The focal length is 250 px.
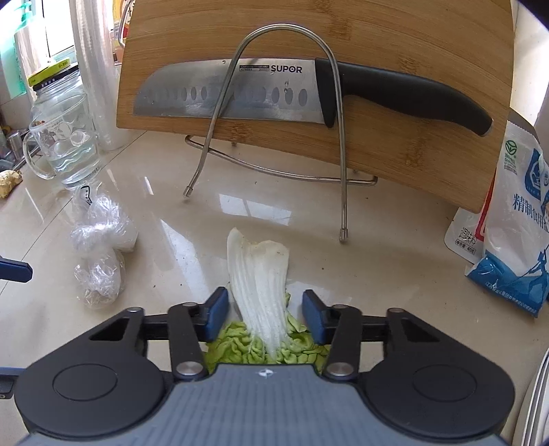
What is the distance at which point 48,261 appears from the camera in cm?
17.8

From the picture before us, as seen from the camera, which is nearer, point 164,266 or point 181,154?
point 164,266

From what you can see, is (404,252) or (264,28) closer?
(264,28)

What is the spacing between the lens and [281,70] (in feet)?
0.50

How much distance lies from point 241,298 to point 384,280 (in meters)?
0.11

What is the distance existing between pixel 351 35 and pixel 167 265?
0.717 feet

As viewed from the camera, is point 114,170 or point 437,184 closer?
point 437,184

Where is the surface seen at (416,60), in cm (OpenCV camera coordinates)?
(10.7, -12.4, 12.6)

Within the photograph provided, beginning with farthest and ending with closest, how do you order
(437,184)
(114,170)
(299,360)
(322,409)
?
(114,170) > (437,184) > (299,360) > (322,409)

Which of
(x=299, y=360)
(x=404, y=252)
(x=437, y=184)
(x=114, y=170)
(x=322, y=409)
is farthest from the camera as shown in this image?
(x=114, y=170)

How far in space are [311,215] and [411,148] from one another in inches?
4.04

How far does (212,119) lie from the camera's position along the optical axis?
0.18 meters

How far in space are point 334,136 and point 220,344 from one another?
0.15 metres

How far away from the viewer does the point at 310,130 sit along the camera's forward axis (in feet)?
0.56

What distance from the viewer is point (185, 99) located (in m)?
0.18

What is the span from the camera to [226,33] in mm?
153

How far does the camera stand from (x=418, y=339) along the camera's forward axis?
2.79 inches

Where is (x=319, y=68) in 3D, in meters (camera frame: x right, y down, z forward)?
(0.036, -0.111, 0.141)

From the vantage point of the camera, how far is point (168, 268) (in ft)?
0.60

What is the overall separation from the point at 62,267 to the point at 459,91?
341 mm

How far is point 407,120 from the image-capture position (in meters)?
0.15

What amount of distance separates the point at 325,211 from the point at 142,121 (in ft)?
0.64

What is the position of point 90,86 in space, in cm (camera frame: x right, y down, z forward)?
(-21.6, -18.3, 22.1)
